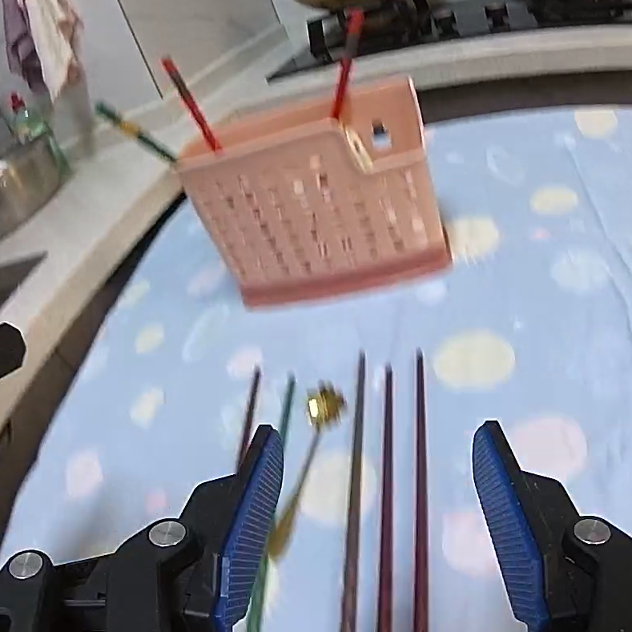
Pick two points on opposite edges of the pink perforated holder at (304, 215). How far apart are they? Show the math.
Actual span ≈ 15.8 cm
Edge pixels: (290, 104), (334, 295)
Span in the image = √((334 - 290)² + (295 - 104)²) = 196 px
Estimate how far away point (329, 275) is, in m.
0.40
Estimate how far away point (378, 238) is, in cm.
37.3
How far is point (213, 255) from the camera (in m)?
0.51
